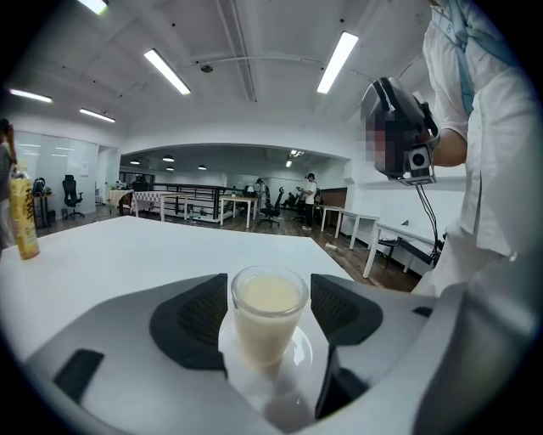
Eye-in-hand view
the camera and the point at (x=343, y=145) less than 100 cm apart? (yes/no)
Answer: No
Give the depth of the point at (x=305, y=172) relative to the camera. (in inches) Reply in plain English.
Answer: The range from the camera to the point at (x=305, y=172) is 207.6 in.
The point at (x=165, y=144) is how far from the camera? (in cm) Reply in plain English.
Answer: The point at (x=165, y=144) sits 277.8 cm from the camera.
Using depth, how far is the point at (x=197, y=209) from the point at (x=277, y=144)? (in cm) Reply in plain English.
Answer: The straight-line distance between the point at (x=197, y=209) and the point at (x=277, y=144) is 318.7 cm.
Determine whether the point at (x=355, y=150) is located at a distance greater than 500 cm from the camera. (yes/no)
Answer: No
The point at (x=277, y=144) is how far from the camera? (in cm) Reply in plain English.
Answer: Measured from the camera, the point at (x=277, y=144) is 287.2 cm away.
